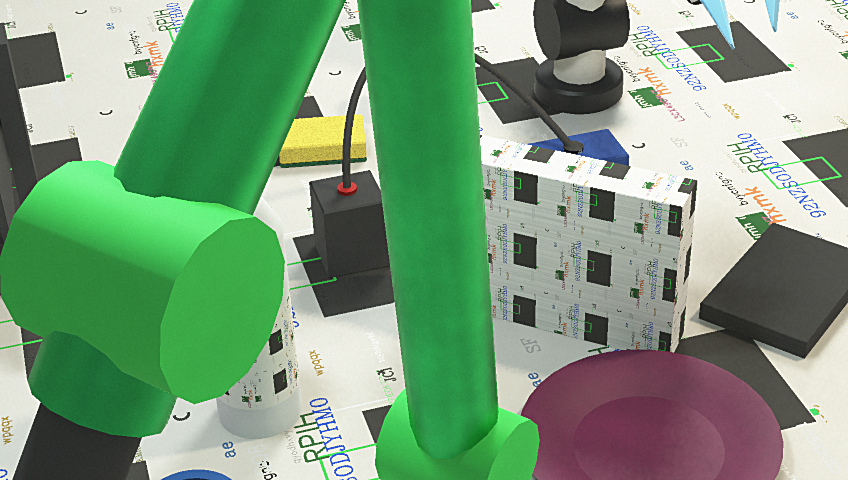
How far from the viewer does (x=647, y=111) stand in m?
2.012

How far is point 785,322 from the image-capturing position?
62.67 inches

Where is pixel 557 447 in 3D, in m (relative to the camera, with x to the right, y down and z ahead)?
(0.134, 0.208, 1.465)

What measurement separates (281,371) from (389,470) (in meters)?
0.286

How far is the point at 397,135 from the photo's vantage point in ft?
3.209

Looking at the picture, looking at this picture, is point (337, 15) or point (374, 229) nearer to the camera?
point (337, 15)

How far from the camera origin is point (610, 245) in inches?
60.07

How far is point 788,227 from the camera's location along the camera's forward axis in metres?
1.737

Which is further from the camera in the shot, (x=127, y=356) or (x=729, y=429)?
(x=729, y=429)

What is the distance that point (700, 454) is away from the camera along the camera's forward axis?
4.781 feet

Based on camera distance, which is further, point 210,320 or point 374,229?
point 374,229

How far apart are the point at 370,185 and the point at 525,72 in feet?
1.600

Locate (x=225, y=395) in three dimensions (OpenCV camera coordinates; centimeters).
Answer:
(-20.1, 15.8, 148.0)

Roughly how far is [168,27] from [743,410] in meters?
1.172

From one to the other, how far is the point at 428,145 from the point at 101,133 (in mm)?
1128

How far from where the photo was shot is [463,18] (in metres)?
0.936

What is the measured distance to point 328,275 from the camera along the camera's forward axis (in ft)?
5.639

